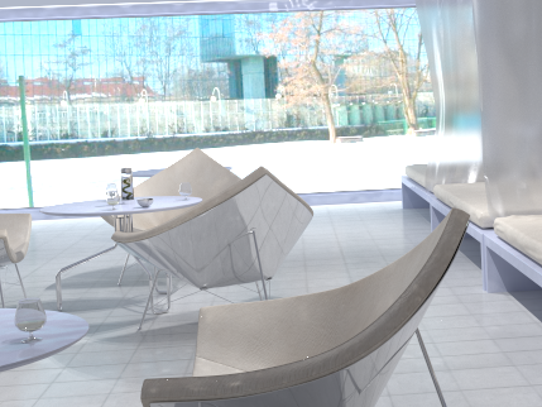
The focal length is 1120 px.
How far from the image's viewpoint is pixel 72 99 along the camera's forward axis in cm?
1251

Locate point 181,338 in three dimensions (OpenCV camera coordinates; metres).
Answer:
(-0.39, 0.60, 5.12)

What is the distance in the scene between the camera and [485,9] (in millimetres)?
5621

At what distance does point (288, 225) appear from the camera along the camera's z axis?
515 cm

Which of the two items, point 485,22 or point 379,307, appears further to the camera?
point 485,22

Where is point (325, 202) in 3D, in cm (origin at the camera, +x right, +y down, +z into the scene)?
(53, -1, 1092)

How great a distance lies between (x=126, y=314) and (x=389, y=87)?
23.6ft

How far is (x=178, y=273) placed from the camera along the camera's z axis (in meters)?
5.10

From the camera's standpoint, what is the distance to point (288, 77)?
12.4 m

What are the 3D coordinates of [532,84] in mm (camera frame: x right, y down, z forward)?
(1351, -617, 5680)

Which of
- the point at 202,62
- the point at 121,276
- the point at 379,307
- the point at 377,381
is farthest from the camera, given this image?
the point at 202,62

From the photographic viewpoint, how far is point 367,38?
1238 centimetres

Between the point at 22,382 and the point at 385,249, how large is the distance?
11.6 feet

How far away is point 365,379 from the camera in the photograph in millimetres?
2477

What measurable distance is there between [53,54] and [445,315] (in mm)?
8185

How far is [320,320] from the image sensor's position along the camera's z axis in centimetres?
314

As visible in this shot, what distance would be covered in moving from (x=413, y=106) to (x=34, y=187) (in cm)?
424

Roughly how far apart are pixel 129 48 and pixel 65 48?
0.69m

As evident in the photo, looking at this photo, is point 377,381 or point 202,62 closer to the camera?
point 377,381

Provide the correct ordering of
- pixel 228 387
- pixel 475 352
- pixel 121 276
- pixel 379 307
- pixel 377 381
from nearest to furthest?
1. pixel 228 387
2. pixel 377 381
3. pixel 379 307
4. pixel 475 352
5. pixel 121 276

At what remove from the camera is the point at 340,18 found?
12369 mm

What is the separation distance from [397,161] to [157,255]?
304 inches
